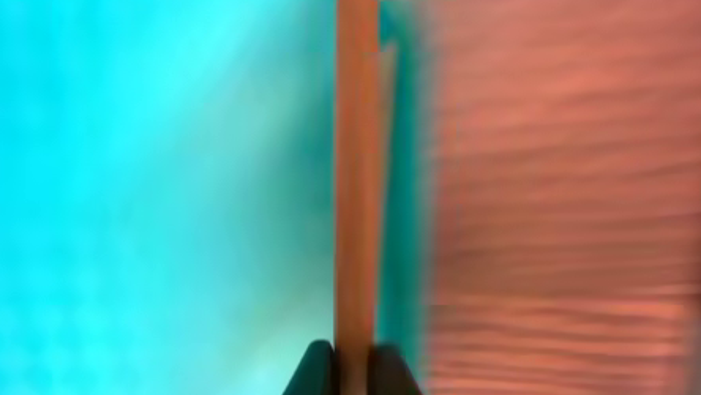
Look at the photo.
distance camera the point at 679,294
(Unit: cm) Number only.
20.0
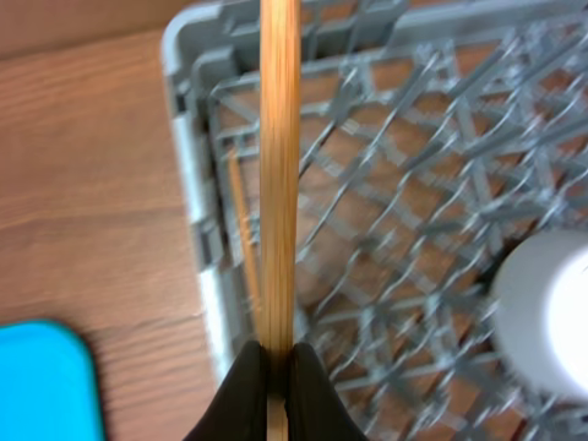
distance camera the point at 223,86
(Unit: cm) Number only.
33.2
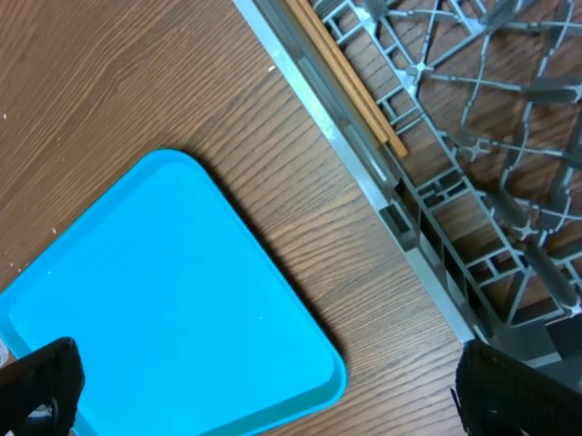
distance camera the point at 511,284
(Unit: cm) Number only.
31.4
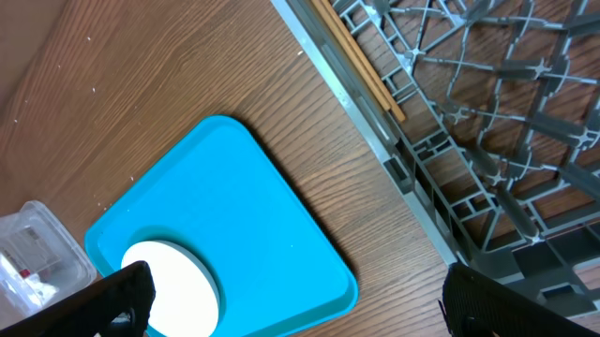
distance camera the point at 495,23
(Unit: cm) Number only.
25.7
